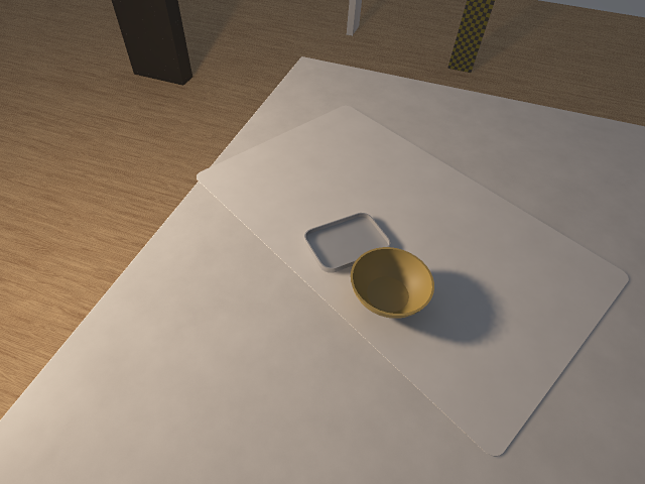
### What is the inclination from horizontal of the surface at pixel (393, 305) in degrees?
1 degree

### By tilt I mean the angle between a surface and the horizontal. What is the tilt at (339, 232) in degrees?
0 degrees

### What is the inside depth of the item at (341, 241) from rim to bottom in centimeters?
0.8 cm

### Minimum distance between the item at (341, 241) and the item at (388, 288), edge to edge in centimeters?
2.0 cm

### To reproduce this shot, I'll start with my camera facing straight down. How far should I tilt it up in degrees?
41 degrees

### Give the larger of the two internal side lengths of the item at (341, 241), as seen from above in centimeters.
11.2 cm

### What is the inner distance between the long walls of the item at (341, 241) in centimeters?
7.9 cm

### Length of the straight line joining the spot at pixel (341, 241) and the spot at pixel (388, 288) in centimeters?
10.6 cm

